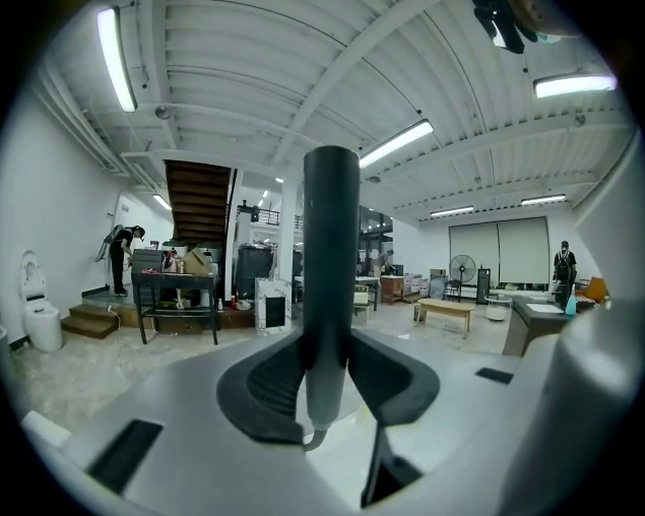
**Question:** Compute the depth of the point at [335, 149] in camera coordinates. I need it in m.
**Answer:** 0.07

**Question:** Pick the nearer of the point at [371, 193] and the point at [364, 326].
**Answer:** point at [364, 326]

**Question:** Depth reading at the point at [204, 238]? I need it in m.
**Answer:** 3.32

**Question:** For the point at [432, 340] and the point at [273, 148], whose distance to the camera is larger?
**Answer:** point at [273, 148]

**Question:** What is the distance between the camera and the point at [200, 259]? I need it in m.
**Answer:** 1.82

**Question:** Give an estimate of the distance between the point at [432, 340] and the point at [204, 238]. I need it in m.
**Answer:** 5.12

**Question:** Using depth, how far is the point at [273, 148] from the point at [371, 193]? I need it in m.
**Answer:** 2.45

